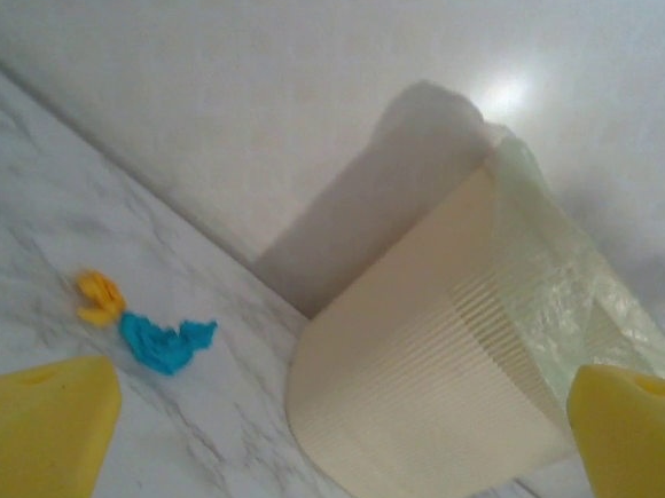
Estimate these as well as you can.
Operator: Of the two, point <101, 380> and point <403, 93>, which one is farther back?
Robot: point <403, 93>
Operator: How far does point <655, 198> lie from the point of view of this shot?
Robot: 49.8cm
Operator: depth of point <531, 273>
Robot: 30.3cm
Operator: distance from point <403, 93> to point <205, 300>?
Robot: 28.9cm
